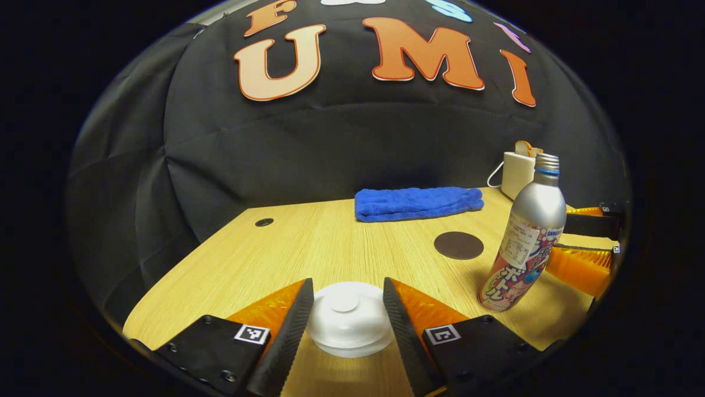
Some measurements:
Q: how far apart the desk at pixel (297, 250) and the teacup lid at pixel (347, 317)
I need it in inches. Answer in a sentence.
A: The distance of the desk at pixel (297, 250) from the teacup lid at pixel (347, 317) is about 10.6 inches.
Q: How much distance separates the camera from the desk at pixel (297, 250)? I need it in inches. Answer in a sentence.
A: The range from the camera to the desk at pixel (297, 250) is 14.1 inches.
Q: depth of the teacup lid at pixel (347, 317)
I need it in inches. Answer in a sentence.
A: The camera is separated from the teacup lid at pixel (347, 317) by 4.4 inches.
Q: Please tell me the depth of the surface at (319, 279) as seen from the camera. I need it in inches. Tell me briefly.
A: The surface at (319, 279) is at a depth of 10.3 inches.
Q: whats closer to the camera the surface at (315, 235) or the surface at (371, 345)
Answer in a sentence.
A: In the comparison between the surface at (315, 235) and the surface at (371, 345), the closer to the camera is the surface at (371, 345).
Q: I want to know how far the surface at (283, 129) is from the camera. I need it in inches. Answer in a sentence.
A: From the viewpoint of this photo, the surface at (283, 129) is 20.4 inches away.
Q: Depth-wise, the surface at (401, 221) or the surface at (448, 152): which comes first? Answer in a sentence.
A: In this photo, of the surface at (401, 221) and the surface at (448, 152), the one closer to the camera is the surface at (401, 221).
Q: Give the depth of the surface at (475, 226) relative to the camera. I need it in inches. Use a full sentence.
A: The distance between the camera and the surface at (475, 226) comes out to 14.0 inches.
